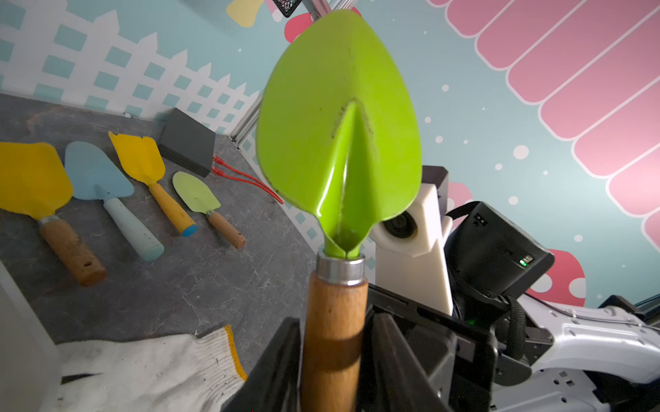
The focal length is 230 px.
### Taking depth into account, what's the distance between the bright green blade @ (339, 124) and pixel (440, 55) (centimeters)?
66.0 cm

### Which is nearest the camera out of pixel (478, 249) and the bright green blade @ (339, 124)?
The bright green blade @ (339, 124)

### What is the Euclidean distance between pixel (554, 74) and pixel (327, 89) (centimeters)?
70.0 cm

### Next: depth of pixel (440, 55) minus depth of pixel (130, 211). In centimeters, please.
26.8 cm

